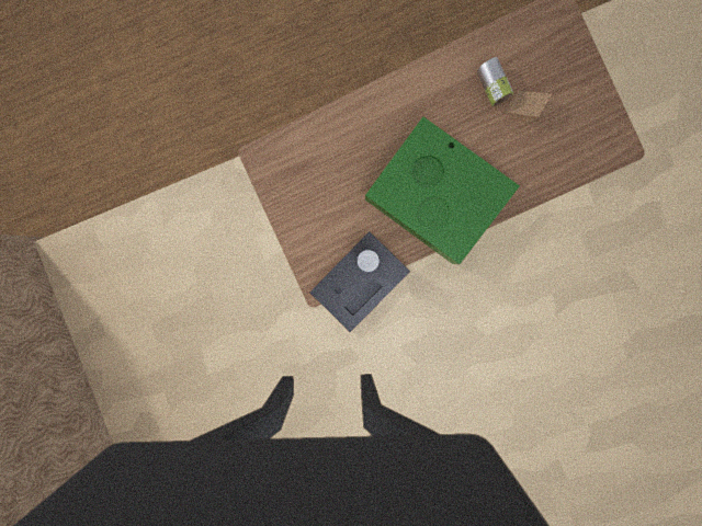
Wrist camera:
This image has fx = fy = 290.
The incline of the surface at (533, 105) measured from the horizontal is 34°.
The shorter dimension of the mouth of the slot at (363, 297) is 0.021 metres.
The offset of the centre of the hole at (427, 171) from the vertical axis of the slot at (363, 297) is 0.225 metres.
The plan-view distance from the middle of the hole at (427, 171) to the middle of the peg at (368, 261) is 0.167 metres.
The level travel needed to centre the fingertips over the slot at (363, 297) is 0.015 metres.
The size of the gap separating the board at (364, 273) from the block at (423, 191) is 0.039 metres.
